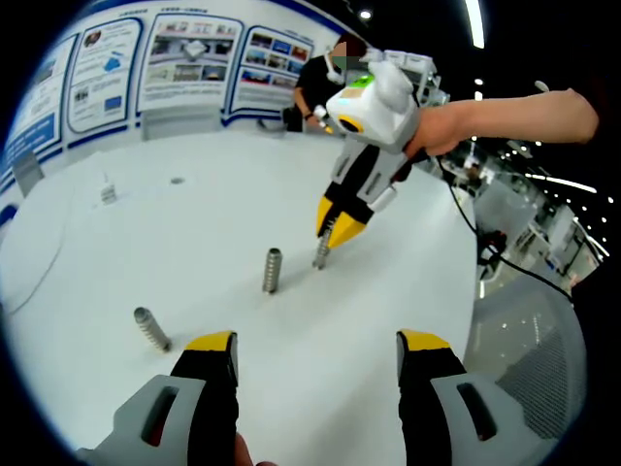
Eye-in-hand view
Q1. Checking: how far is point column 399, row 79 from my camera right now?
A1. approximately 118 mm

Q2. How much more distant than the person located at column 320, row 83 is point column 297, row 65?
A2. approximately 696 mm

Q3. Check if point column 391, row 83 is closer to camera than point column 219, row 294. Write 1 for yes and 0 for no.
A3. 1

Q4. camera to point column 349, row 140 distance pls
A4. approximately 220 mm

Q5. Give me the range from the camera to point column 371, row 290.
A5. approximately 256 mm

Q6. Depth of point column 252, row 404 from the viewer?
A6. approximately 119 mm

